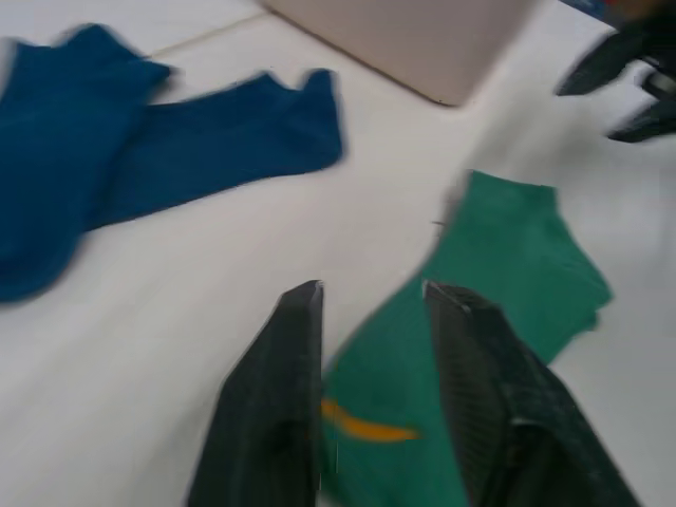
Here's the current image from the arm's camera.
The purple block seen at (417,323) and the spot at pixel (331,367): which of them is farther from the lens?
Not in frame
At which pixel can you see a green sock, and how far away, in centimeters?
(496,264), 23.0cm
